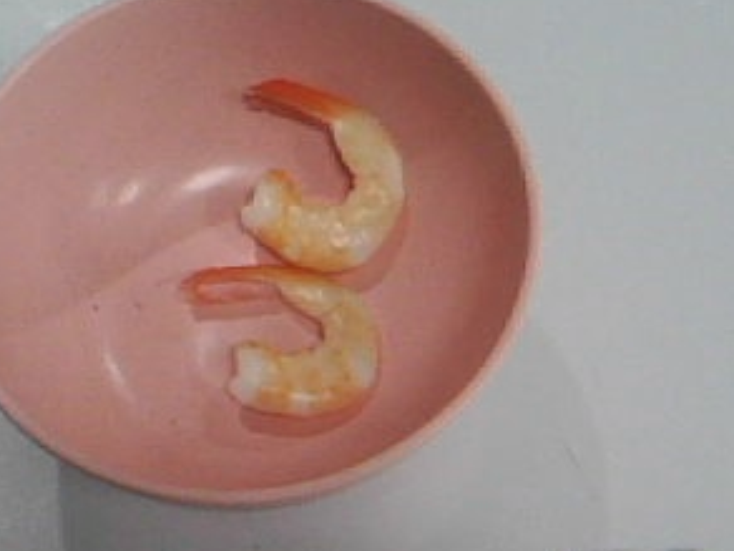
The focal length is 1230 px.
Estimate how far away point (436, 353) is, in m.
0.30
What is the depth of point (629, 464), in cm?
30.9
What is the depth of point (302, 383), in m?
0.30
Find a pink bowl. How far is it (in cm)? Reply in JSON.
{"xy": [101, 177], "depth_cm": 32.2}
